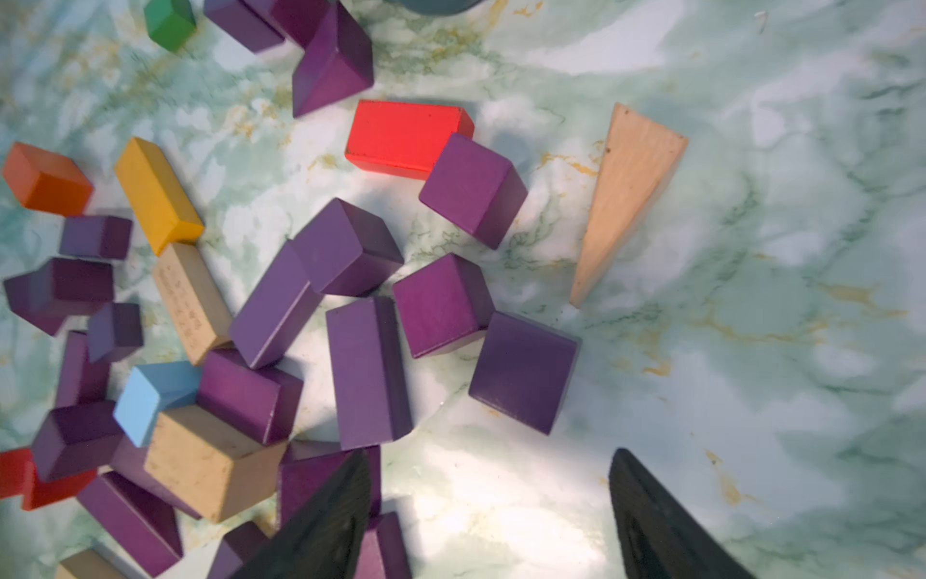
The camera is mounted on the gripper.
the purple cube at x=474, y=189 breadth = 4 cm.
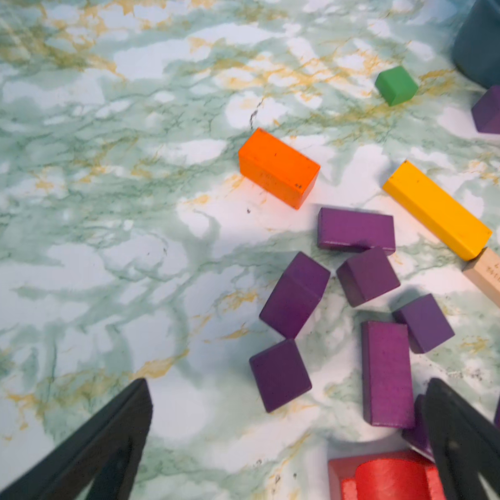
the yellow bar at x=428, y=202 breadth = 3 cm.
